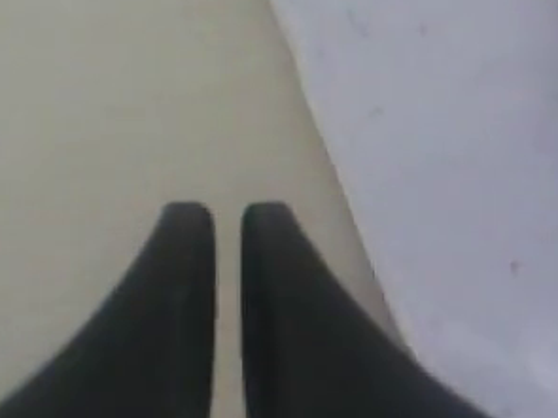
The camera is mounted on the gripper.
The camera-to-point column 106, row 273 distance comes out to 281 millimeters.
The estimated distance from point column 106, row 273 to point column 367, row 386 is 208 millimeters.
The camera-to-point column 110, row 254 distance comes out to 282 millimeters.
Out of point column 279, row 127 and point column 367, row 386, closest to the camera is point column 367, row 386.
